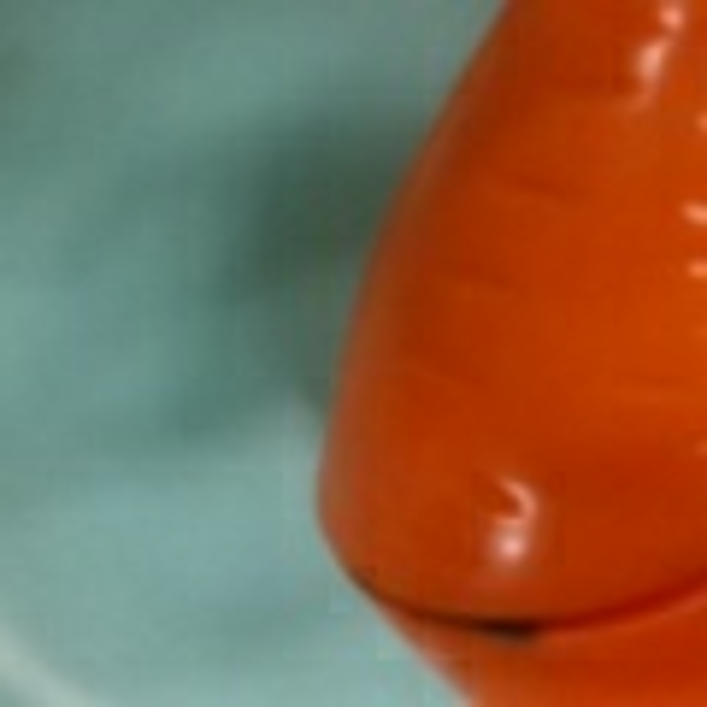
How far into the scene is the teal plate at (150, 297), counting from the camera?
Somewhere near 0.085 metres.

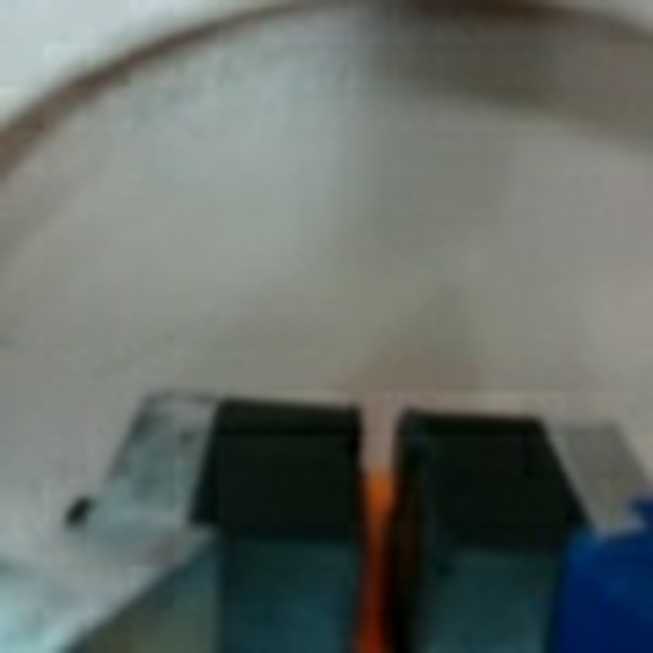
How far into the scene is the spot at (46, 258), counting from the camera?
Somewhere near 0.079 metres.

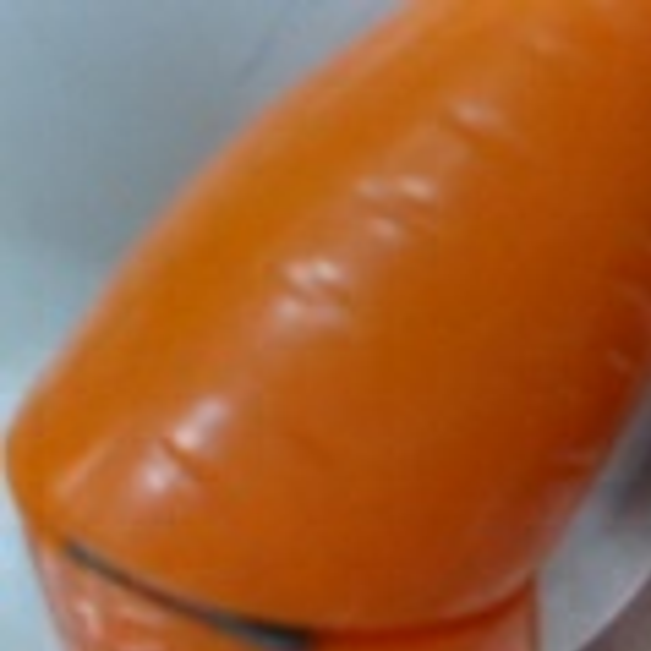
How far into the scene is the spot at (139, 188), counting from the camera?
Somewhere near 0.074 metres.

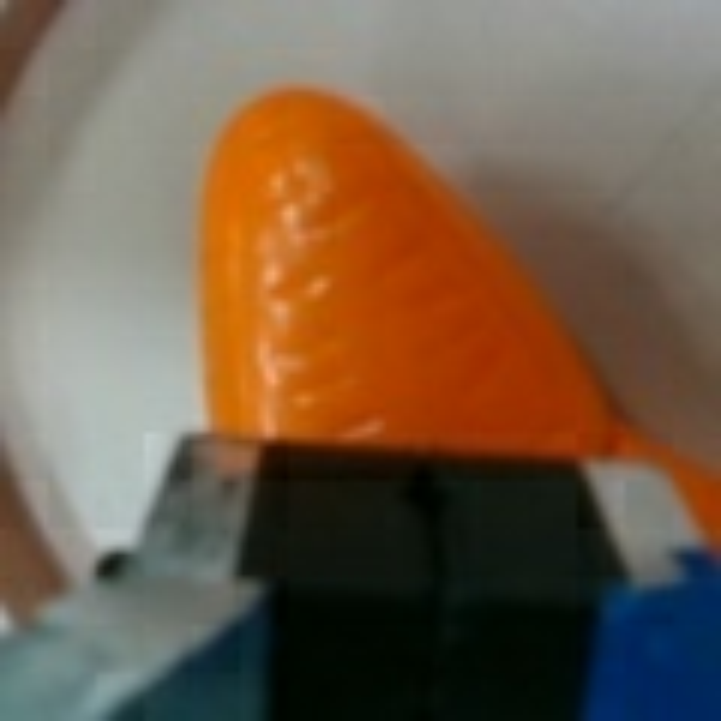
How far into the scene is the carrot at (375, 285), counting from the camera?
Somewhere near 0.074 metres.

